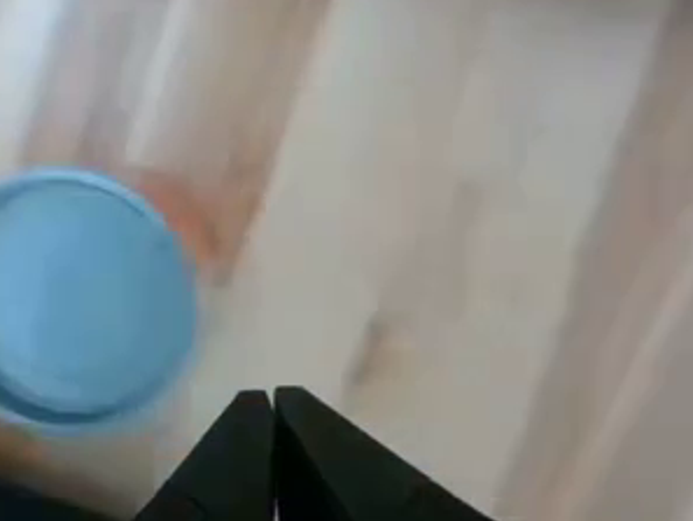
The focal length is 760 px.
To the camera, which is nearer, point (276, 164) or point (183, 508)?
point (183, 508)

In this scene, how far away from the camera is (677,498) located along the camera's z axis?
25.6cm

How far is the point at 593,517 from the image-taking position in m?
0.26

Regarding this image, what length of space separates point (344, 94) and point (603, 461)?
139 mm

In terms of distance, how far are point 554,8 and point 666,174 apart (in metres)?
0.06

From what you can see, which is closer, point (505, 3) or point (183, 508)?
point (183, 508)

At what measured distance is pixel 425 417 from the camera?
0.24 meters

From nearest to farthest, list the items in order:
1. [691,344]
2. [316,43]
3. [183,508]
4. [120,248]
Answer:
1. [183,508]
2. [120,248]
3. [316,43]
4. [691,344]

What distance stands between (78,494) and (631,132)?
0.662 ft

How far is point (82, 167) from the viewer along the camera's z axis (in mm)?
218

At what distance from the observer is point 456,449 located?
0.25 m

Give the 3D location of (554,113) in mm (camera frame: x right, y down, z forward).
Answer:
(57, -42, 232)

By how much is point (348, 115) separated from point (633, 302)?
0.333ft

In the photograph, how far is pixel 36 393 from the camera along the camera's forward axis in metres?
0.17

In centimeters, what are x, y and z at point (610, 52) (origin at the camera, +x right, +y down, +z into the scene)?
(7.2, -5.8, 23.1)

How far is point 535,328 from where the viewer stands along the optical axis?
24.2 centimetres

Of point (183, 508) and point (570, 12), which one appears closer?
point (183, 508)

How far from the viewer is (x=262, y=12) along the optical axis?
218 mm

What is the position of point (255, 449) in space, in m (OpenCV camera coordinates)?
(-0.010, 0.021, 0.082)

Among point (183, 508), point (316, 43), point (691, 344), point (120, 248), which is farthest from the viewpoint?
point (691, 344)

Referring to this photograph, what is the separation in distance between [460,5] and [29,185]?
0.13 metres

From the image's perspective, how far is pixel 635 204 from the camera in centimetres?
23.9

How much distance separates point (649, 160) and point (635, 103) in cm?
1.7
